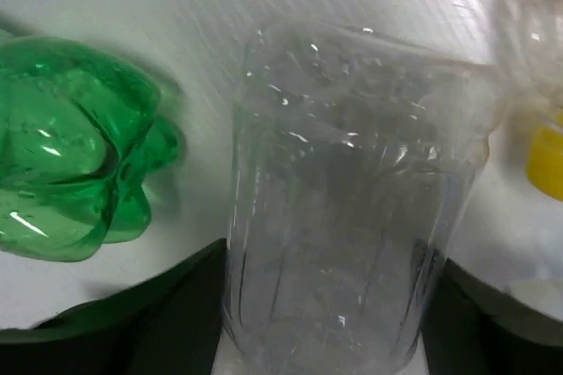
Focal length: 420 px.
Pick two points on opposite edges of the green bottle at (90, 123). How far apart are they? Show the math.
Real size ≈ 5.7 cm
Edge pixels: (90, 48), (90, 256)
Size in the image = 256 − 48 = 208 px
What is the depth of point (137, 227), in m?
0.13
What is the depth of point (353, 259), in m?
0.15
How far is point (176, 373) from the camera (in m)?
0.09
